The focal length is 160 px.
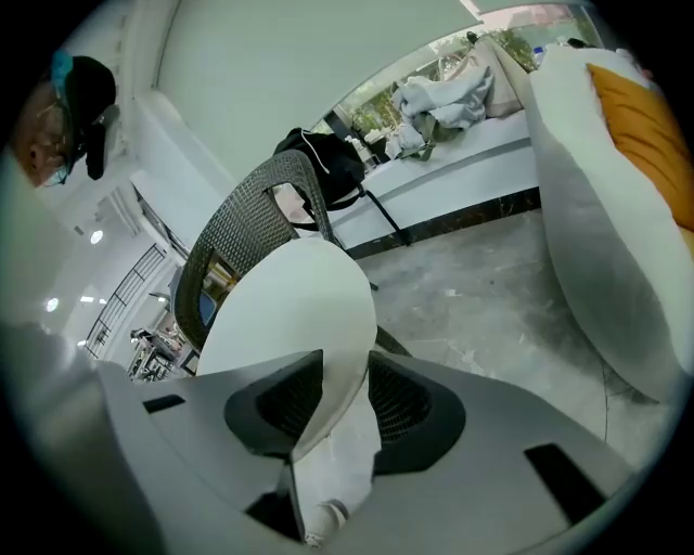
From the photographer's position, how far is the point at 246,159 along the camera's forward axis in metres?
0.914

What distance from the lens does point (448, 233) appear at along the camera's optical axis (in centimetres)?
67.0

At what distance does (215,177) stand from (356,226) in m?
1.207

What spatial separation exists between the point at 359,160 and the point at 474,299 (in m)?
0.713

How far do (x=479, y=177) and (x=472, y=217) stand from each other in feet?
0.572

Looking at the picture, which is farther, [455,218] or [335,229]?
[335,229]

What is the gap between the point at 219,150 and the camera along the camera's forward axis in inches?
34.98

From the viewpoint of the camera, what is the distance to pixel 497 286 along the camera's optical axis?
1.267ft

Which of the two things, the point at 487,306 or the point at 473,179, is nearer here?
the point at 487,306

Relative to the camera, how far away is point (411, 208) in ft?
2.181

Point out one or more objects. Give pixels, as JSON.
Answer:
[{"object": "cushion", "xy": [646, 143]}]

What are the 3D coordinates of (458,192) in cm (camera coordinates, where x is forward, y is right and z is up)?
(53.0, 43.5, 32.3)

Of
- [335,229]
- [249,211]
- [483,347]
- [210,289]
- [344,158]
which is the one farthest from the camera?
[210,289]

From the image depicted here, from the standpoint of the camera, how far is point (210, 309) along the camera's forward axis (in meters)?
0.910

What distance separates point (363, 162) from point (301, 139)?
0.305 metres

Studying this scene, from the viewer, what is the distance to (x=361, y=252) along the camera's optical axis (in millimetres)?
983

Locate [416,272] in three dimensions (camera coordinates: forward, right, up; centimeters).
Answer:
(64.8, 29.0, 0.9)

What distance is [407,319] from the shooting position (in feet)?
1.756
